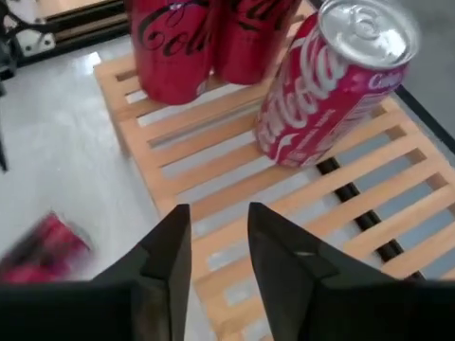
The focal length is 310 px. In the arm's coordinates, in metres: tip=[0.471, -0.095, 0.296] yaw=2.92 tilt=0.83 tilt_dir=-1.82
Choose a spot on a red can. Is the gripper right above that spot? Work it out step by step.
Red can: at (171, 23)
Going straight down, the gripper lands at: (199, 275)
Error right in the image ~ -0.022 m
Error up in the image ~ 0.137 m
Image right, in the arm's axes = (cos(yaw), sin(yaw)) = (cos(2.92), sin(2.92)) = (-0.976, 0.220)
Image up, in the arm's axes = (-sin(yaw), cos(yaw)) = (-0.220, -0.976)
Move = error right * image right + error up * image up = -0.022 * (-0.976, 0.220) + 0.137 * (-0.220, -0.976) = (-0.009, -0.139) m
New position = tip + move = (0.471, -0.095) + (-0.009, -0.139) = (0.462, -0.234) m
Length of the move = sqrt((-0.009)**2 + (-0.139)**2) = 0.139 m
Lined up (within 0.02 m)? 0.139 >= 0.02, so no
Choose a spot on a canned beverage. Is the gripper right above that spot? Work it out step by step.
Canned beverage: at (354, 46)
Going straight down, the gripper lands at: (199, 275)
Error right in the image ~ 0.072 m
Error up in the image ~ 0.093 m
Image right, in the arm's axes = (cos(yaw), sin(yaw)) = (cos(2.92), sin(2.92)) = (-0.976, 0.220)
Image up, in the arm's axes = (-sin(yaw), cos(yaw)) = (-0.220, -0.976)
Move = error right * image right + error up * image up = 0.072 * (-0.976, 0.220) + 0.093 * (-0.220, -0.976) = (-0.091, -0.075) m
New position = tip + move = (0.471, -0.095) + (-0.091, -0.075) = (0.380, -0.170) m
Length of the move = sqrt((-0.091)**2 + (-0.075)**2) = 0.118 m
Lined up (within 0.02 m)? 0.118 >= 0.02, so no
